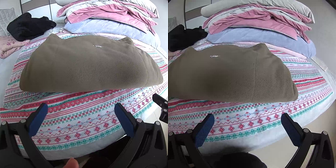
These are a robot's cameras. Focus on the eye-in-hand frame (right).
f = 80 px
What is the depth value of point (x=296, y=77)?
[A] 99.1 inches
[B] 53.1 inches
[C] 15.2 inches
[D] 28.4 inches
Answer:
C
Where along the depth axis is point (x=248, y=36), counting from the camera?
[A] 21.5 inches
[B] 33.8 inches
Answer:
A
Hey, which is nearer the camera, point (x=283, y=112) or point (x=304, y=80)?
[A] point (x=283, y=112)
[B] point (x=304, y=80)
Answer:
A
Point (x=296, y=107) vs point (x=293, y=36), which is nearer the lens?
[A] point (x=293, y=36)
[B] point (x=296, y=107)
Answer:
B
I want to know how far point (x=304, y=80) is from point (x=248, y=36).
[A] 35.8 inches
[B] 19.9 inches
Answer:
B
how far is point (x=283, y=112) from point (x=296, y=107) in real life
[A] 4.4 inches
[B] 2.6 inches
[C] 7.4 inches
[D] 1.5 inches
Answer:
B
Is point (x=236, y=28) less than 30 inches from the camera?
[A] No
[B] Yes
Answer:
B
